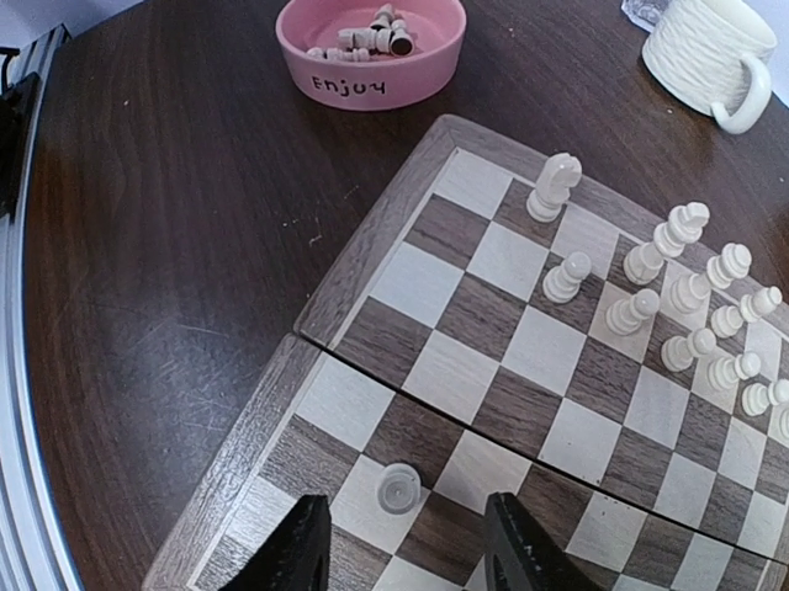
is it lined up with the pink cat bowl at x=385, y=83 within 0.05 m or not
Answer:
no
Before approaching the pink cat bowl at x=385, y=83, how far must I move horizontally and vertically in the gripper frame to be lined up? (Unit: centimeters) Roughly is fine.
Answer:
left by 1, then up by 11
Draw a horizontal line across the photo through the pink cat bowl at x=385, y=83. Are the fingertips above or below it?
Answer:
below
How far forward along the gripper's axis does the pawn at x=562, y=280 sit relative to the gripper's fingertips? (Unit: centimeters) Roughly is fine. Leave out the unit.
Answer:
9
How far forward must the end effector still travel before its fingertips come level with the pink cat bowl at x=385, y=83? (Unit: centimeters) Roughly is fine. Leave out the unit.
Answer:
19
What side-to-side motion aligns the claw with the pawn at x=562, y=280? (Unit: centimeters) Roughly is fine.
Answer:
right by 7
